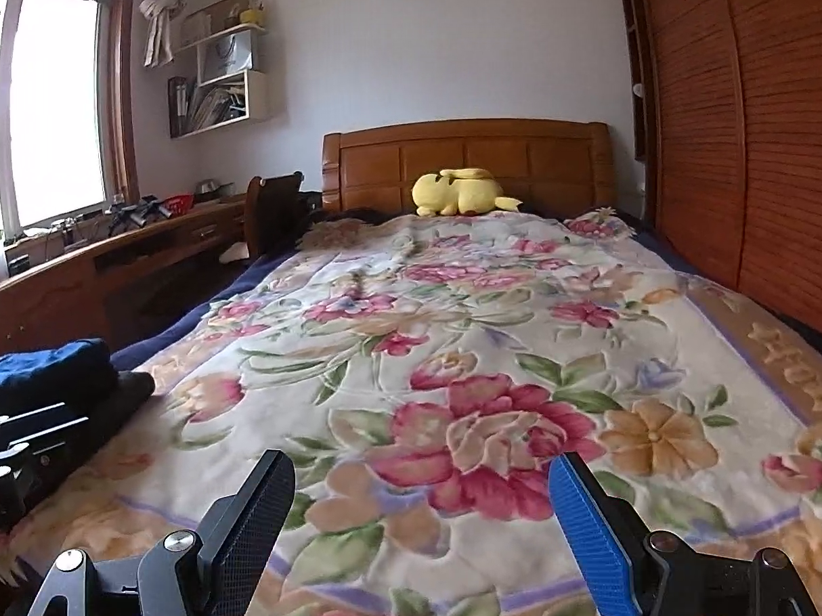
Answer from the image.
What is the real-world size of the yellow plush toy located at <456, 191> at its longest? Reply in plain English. It measures roughly 0.36 metres.
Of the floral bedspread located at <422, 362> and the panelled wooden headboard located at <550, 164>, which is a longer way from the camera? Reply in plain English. The panelled wooden headboard, it's more distant.
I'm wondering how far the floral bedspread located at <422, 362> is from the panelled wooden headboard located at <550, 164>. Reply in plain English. About 1.47 metres apart.
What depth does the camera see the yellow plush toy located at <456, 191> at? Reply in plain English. 1.64 metres from the camera.
